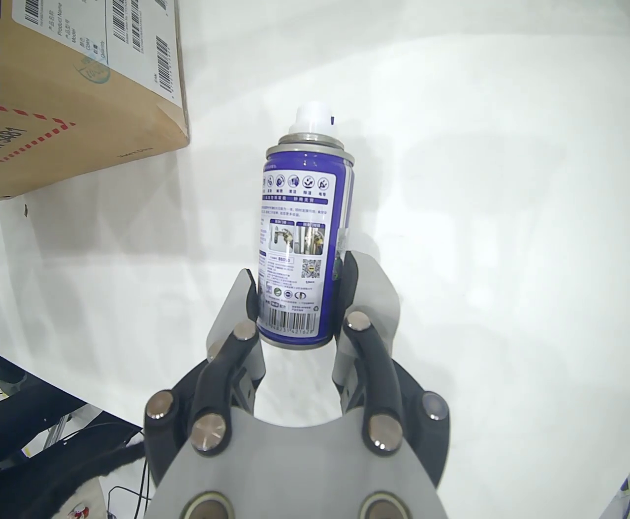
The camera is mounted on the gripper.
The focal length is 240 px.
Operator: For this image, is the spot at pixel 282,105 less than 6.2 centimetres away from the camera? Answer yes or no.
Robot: no
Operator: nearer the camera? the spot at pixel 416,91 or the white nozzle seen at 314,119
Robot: white nozzle seen at 314,119
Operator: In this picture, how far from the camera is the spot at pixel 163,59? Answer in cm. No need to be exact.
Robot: 15
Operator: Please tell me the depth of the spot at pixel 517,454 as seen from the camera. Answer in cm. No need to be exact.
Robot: 15
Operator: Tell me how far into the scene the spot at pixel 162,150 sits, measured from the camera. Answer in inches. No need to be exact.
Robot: 7
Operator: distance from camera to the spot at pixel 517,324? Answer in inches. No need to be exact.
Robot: 5
